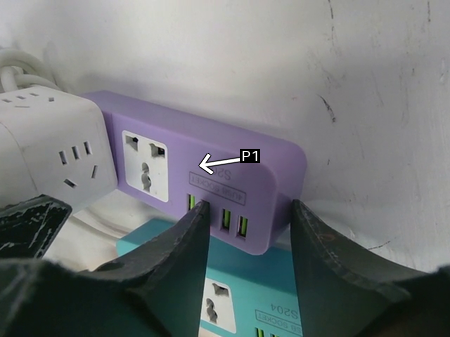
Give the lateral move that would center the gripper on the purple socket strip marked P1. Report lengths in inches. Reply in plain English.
With respect to the gripper tips, the lateral displacement of the purple socket strip marked P1 is 0.8 inches to the left.

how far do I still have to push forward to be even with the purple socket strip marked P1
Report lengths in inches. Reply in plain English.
Along the tool axis, the purple socket strip marked P1 sits beyond the tool tip by 0.3 inches.

